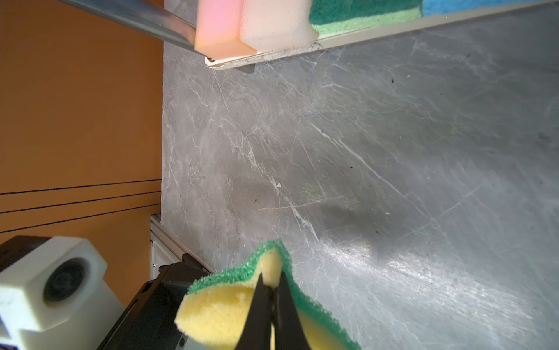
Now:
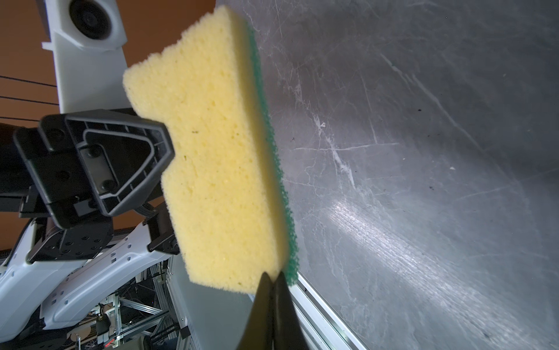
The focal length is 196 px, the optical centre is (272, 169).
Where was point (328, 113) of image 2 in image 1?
[281, 175]
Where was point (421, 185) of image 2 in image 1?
[369, 231]
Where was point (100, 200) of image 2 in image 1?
moved
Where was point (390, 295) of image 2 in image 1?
[372, 340]
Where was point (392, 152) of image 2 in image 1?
[339, 204]
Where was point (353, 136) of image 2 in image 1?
[306, 194]
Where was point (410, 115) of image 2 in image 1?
[345, 172]
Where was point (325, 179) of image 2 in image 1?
[291, 235]
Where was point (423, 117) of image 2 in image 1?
[355, 173]
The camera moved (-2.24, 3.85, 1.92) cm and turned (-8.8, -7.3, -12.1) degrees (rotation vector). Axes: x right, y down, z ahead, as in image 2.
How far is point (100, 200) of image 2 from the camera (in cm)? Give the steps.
Match in image 1: it moved, so can't triangulate
Depth by eye ≈ 12.5 cm
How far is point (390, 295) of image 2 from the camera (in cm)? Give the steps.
Match in image 1: (372, 340)
Lens distortion: small, but non-square pixels can throw off triangulation
Depth by eye ≈ 20.4 cm
